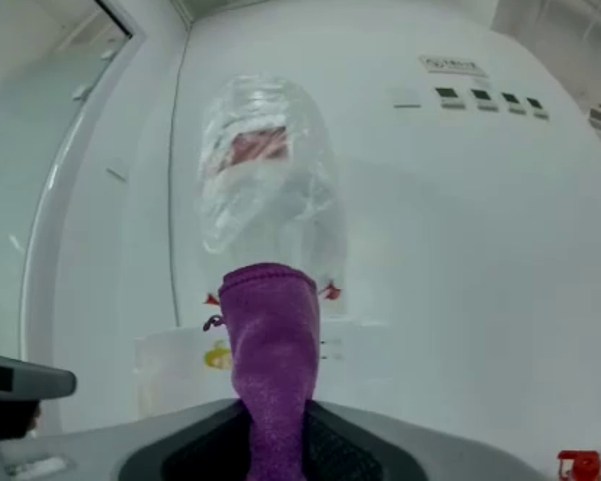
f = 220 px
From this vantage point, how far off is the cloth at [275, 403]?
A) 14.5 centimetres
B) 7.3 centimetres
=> B
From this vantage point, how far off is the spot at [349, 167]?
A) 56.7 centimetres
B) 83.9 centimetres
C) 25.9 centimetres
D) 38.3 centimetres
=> A
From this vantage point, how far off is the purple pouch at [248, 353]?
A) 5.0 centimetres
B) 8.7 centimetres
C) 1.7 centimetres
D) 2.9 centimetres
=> B
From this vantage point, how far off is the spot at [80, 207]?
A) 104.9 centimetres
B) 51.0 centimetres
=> B
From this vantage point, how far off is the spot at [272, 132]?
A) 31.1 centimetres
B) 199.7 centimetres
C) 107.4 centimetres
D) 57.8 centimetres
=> A
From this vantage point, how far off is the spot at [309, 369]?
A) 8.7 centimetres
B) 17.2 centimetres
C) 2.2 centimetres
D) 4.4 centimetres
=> A
